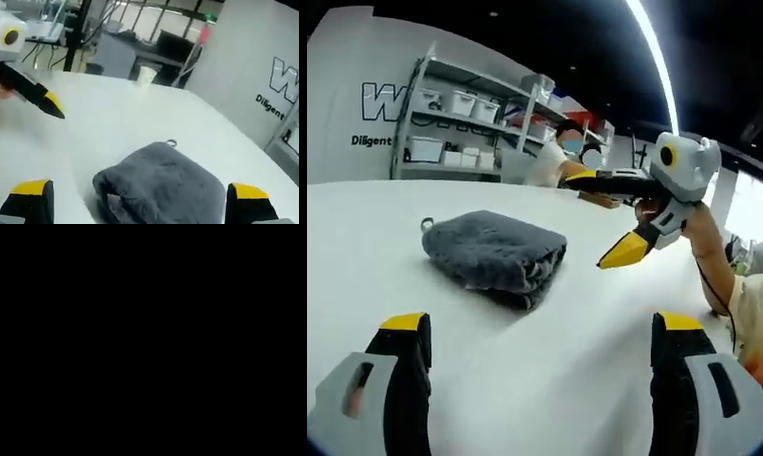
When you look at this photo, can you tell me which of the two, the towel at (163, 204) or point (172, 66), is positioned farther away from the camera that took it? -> Point (172, 66).
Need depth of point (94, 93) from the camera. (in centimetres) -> 49.5 centimeters.
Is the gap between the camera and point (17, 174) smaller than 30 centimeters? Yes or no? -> Yes.
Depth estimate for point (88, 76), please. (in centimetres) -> 58.2 centimeters.
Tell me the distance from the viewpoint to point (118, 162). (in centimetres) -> 30.0 centimeters.
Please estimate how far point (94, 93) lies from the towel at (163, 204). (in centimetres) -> 40.2 centimeters.
